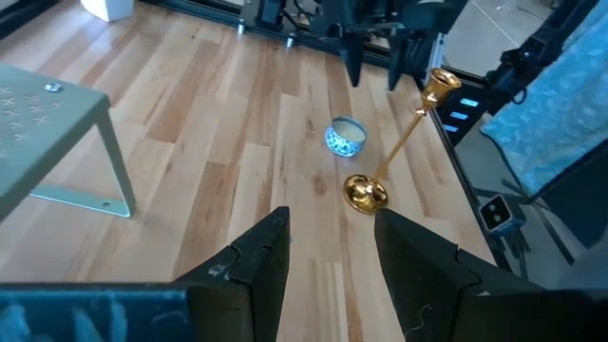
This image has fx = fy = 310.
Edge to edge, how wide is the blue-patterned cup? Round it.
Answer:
2 in
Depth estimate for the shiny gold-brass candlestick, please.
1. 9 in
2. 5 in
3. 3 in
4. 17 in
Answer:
4. 17 in
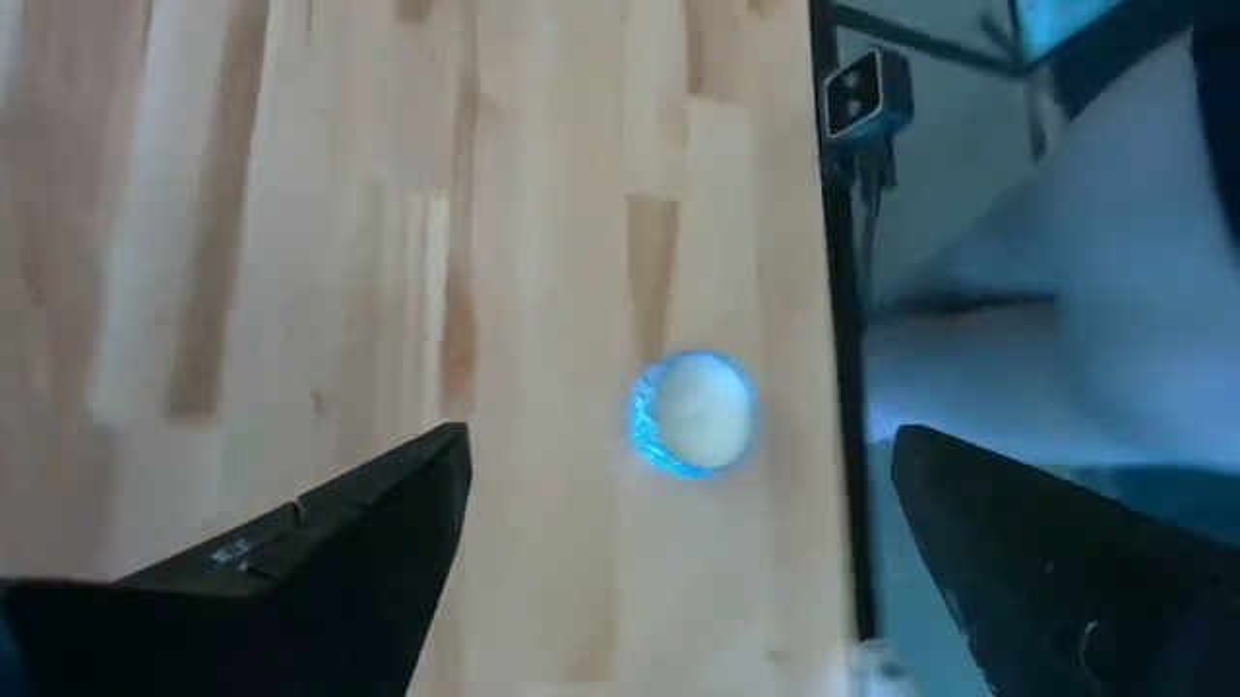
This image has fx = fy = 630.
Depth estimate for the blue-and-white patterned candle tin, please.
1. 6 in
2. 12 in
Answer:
2. 12 in
